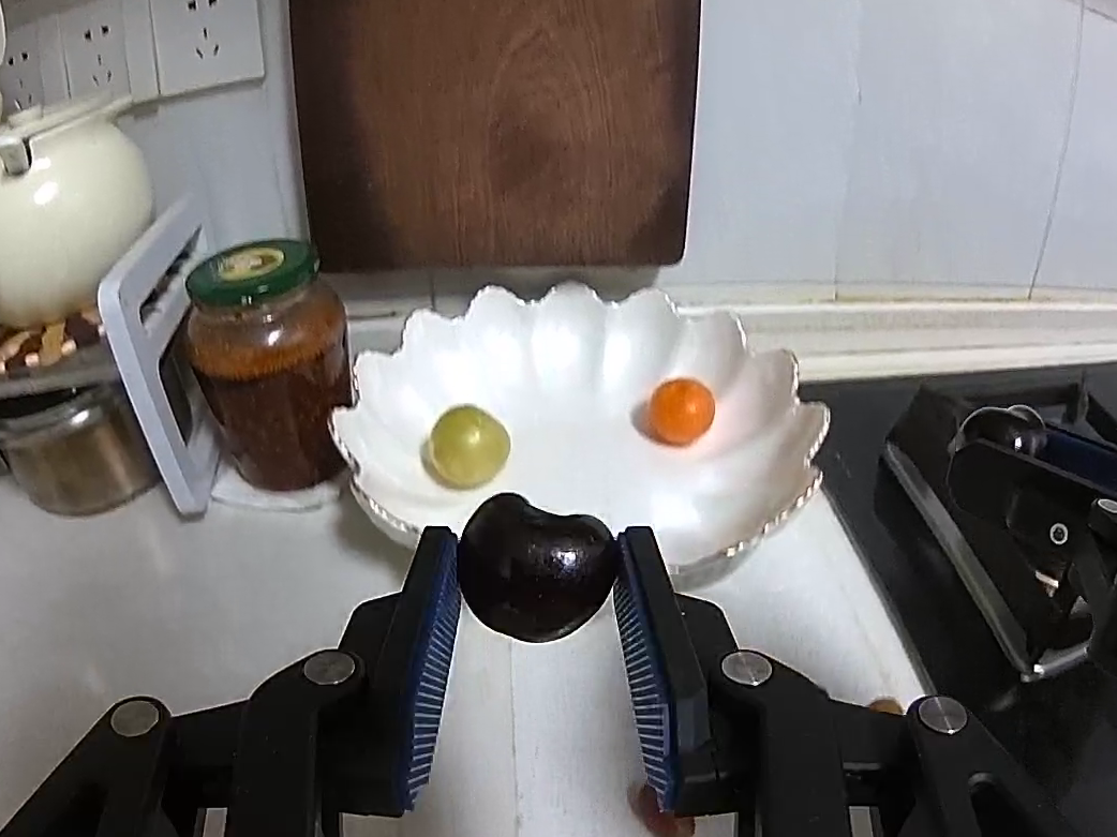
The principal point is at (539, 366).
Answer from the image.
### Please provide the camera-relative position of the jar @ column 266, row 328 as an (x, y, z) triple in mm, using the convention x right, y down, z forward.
-152, -27, 350

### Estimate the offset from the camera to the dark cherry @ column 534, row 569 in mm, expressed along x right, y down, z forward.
0, 34, 112

